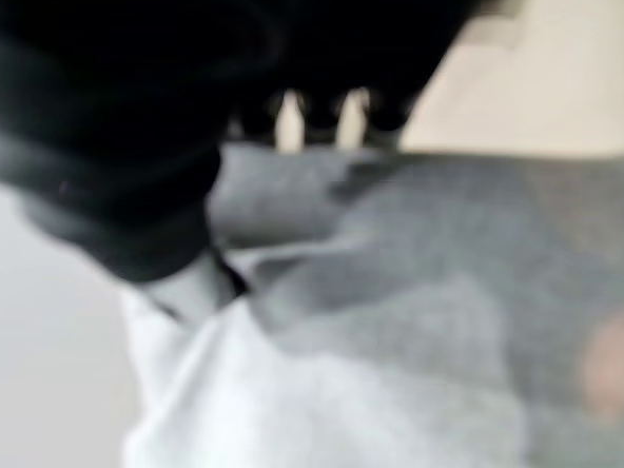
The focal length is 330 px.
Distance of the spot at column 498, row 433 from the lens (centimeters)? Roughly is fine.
10 centimeters
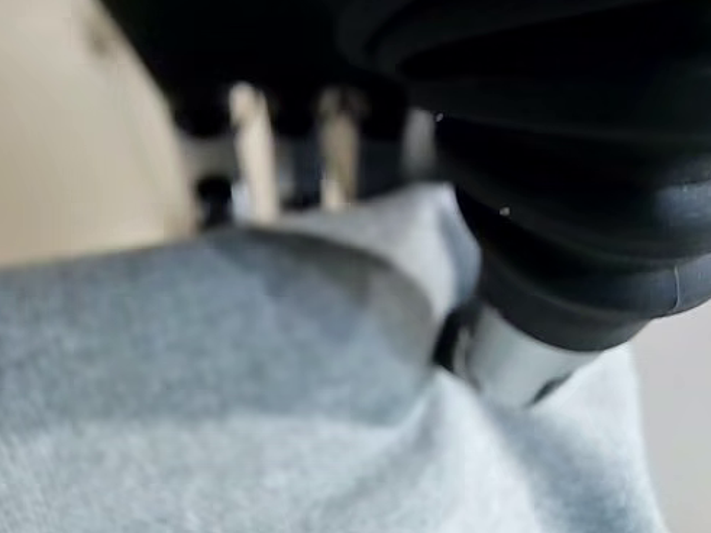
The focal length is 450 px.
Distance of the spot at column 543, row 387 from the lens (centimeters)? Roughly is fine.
9 centimeters
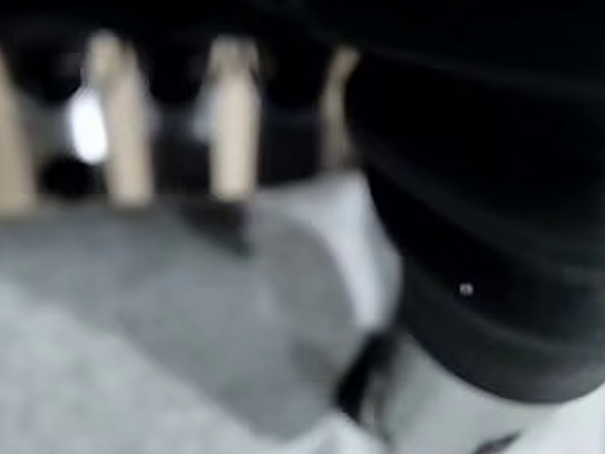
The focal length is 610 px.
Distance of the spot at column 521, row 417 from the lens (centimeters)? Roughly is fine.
8 centimeters
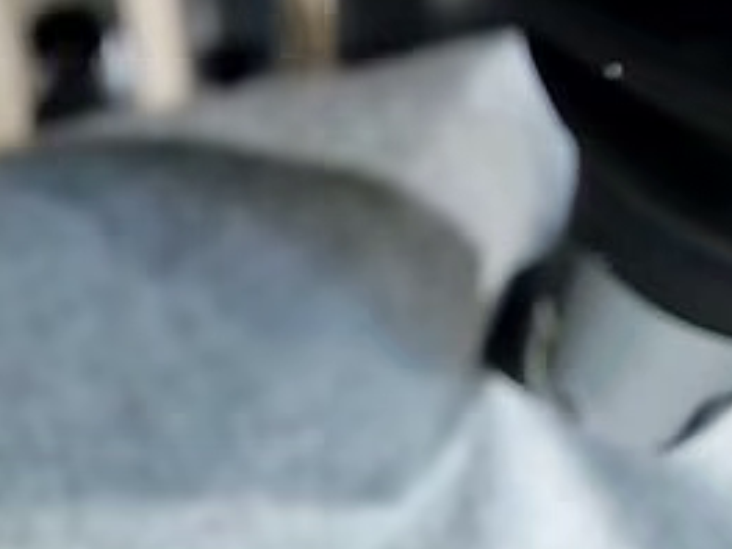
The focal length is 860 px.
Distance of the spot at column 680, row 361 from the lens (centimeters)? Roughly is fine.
9 centimeters
